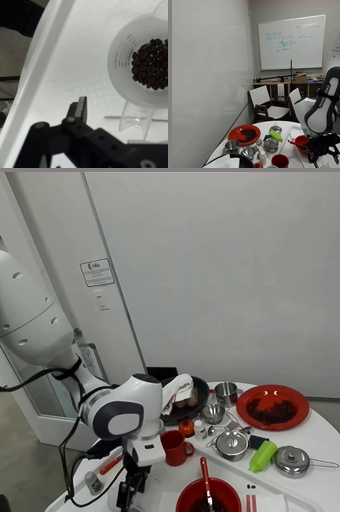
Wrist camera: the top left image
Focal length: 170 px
### Give me the range from the camera to the spot at pixel [100, 101]. (in mm)
About 259 mm from the camera.

### How far back from the lens is the white tray at [81, 58]? (in mm)
267 mm.

### depth check: the spot at pixel [40, 37] vs the spot at pixel [167, 152], which is farther
The spot at pixel [40, 37], by depth.

### please estimate depth for the spot at pixel [97, 24]
(in mm)
Somewhere near 252 mm.

### What is the depth value of the spot at pixel [93, 13]? (in mm)
Somewhere near 253 mm.

